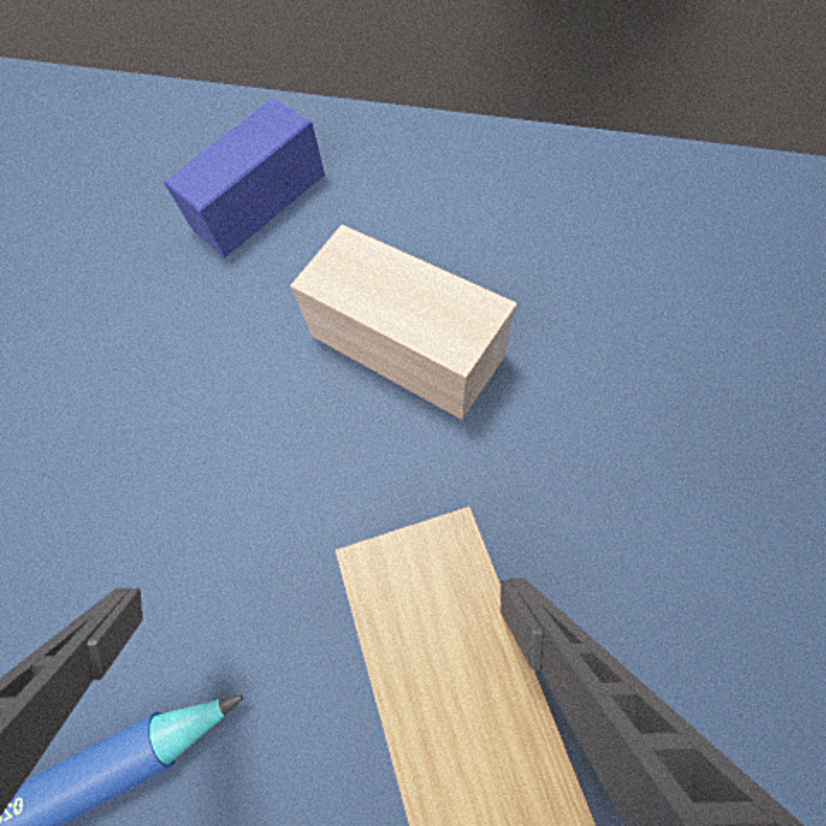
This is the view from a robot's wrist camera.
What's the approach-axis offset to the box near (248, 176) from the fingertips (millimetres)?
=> approx. 110 mm
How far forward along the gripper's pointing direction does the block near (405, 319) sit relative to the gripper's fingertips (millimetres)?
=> approx. 53 mm
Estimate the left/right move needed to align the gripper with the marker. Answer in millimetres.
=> 59 mm left
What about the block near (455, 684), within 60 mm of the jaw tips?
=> yes
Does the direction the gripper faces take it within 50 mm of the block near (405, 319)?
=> no
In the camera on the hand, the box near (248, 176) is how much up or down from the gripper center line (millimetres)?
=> 127 mm up
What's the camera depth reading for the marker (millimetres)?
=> approx. 146 mm
